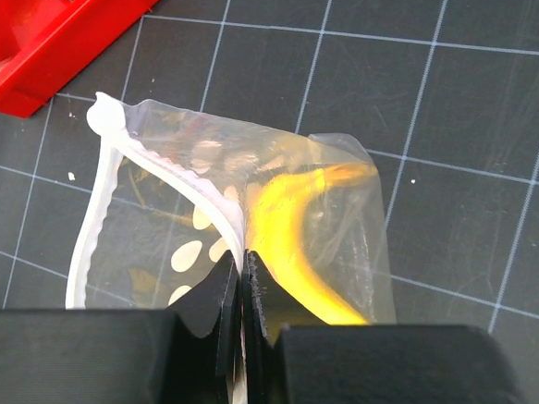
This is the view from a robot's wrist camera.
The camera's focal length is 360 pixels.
Along the gripper's pointing direction, the banana at (276, 214) lies ahead of the fingertips by 12.1 cm.
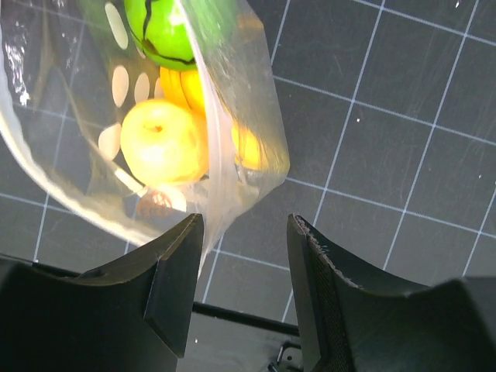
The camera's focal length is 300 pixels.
Along the gripper's pointing direction, the green fruit at (156, 21) lies ahead of the fingertips by 13.2 cm.
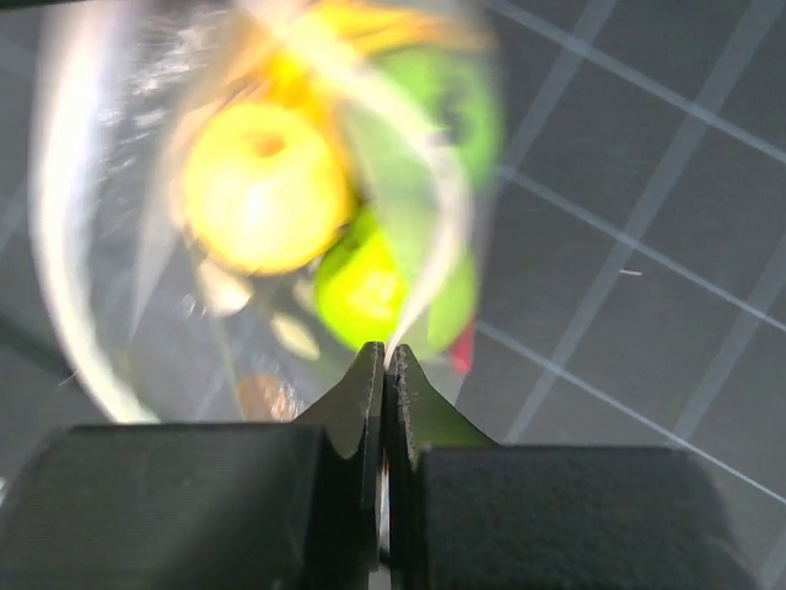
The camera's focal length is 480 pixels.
Along the gripper's pointing direction, the food at (268, 197) lies ahead of the fingertips by 9.5 cm.
